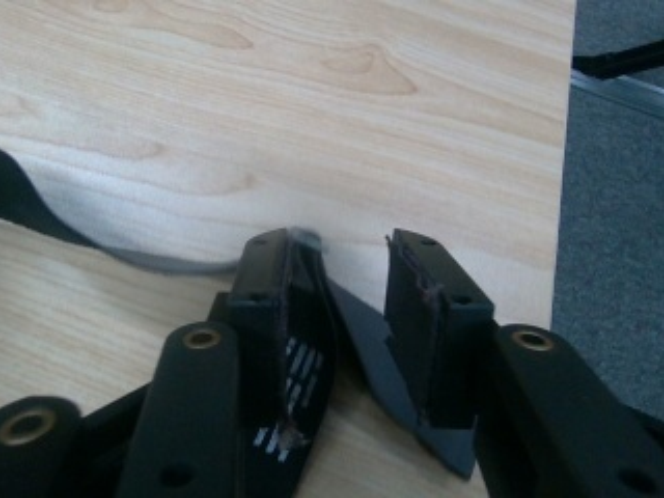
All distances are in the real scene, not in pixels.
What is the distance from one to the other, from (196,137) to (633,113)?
120.7cm

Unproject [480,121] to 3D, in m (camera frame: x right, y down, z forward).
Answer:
(0.058, -0.050, 0.182)

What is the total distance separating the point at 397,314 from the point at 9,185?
4.39 inches

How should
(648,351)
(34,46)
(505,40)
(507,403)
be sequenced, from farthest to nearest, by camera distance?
(648,351) → (505,40) → (34,46) → (507,403)

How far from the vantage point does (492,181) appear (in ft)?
0.56

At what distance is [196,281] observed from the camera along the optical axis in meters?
0.14

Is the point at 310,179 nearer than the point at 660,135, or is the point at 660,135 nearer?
the point at 310,179

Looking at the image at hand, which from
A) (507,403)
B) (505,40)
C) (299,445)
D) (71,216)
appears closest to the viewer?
(507,403)

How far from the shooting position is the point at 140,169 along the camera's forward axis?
5.81 inches

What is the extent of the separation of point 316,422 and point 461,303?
0.216ft

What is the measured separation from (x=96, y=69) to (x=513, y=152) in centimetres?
16.0

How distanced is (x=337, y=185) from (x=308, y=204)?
0.01m

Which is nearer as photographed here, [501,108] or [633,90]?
[501,108]

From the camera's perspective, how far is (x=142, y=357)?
0.12 metres

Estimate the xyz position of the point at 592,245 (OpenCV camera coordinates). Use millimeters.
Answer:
(505, -6, 921)

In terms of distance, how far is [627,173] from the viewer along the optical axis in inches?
39.67

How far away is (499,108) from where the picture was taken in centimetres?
18.6

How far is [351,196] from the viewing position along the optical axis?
0.16 meters

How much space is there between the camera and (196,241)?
14.1cm

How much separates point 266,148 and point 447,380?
0.11 m

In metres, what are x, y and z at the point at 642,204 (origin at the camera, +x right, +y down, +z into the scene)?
(0.637, -0.092, 0.982)

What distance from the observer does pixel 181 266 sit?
13.7 cm

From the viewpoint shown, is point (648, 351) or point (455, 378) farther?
point (648, 351)
